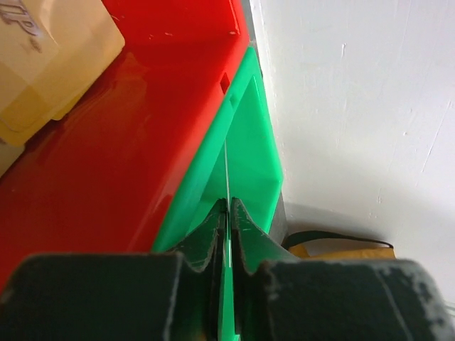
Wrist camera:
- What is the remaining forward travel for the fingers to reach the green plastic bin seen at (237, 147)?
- 2.1 in
